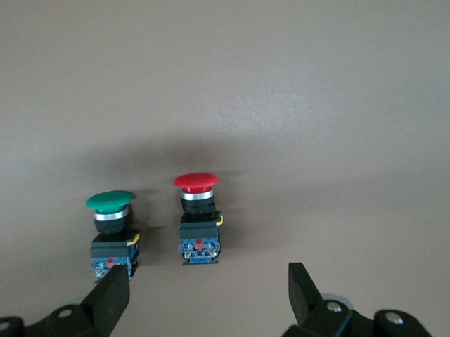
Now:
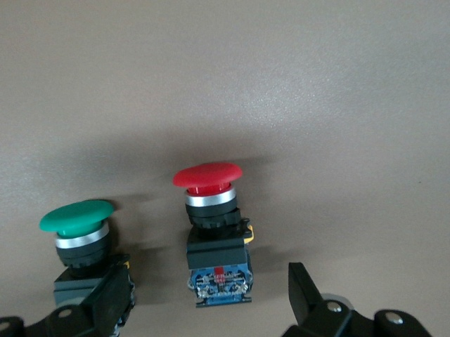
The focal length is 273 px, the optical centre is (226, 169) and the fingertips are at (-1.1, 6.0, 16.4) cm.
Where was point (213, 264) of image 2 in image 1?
[195, 237]
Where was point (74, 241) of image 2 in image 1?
[106, 216]
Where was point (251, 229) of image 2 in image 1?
[221, 216]
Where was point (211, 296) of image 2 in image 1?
[193, 258]
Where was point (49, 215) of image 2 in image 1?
[91, 198]
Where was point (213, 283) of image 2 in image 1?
[194, 249]
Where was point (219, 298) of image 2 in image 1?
[197, 259]
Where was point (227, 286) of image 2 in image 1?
[203, 252]
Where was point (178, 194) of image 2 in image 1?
[176, 191]
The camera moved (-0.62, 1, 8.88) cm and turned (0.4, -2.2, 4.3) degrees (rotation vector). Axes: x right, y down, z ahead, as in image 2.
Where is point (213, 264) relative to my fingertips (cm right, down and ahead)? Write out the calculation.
Same point in image 1: (195, 237)
Lens distortion: small
Without the rotation = (195, 237) rotated by (-0.4, 2.2, -4.3) degrees = (211, 241)
Disparity in y = 241 - 264 = -23 px
Pixels from centre = 241 - 169 = 72 px
Depth = (focal length * move down - pixels from centre * move ahead) / disparity = (273 * 1 - 72 * 8.88) / (-23) = (273 - 639.36) / (-23) = -366.36 / (-23) = 15.9 cm
Right of the camera = (x - centre x) * depth / focal length = (213 - 226) * 15.9 / 273 = -0.8 cm
Down from the camera = (y - centre y) * depth / focal length = (264 - 169) * 15.9 / 273 = 5.5 cm
From the fingertips = (right, down, depth) - fingertips = (-0.8, 5.5, 15.9) - (-1.1, 6.0, 16.4) = (0.3, -0.5, -0.5) cm
Would the fingertips close on that exact spot? yes
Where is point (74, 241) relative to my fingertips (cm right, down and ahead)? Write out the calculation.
Same point in image 1: (106, 216)
Lens distortion: small
Without the rotation = (106, 216) rotated by (-0.4, 2.2, -4.3) degrees = (122, 226)
Disparity in x = 122 - 74 = 48 px
Pixels from centre = 122 - 226 = -104 px
Depth = (focal length * move right - pixels from centre * move ahead) / disparity = (273 * (-0.62) - (-104) * 8.88) / 48 = (-169.26 - (-923.52)) / 48 = 754.26 / 48 = 15.7 cm
Right of the camera ≈ -8.9 cm
Down from the camera ≈ 4.2 cm
From the fingertips = (right, down, depth) - fingertips = (-8.9, 4.2, 15.7) - (-1.1, 6.0, 16.4) = (-7.8, -1.8, -0.7) cm
Would the fingertips close on that exact spot? no
